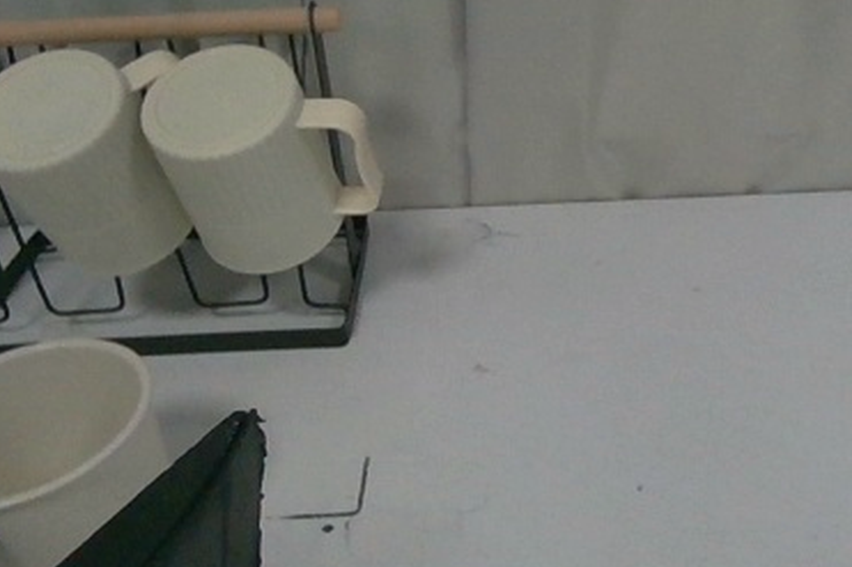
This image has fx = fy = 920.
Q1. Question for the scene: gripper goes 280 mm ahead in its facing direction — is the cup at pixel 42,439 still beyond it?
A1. No

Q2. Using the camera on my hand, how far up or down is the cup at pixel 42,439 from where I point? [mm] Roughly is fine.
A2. Moving 218 mm down aligns it.

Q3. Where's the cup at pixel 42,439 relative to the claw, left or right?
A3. Left for the cup at pixel 42,439.

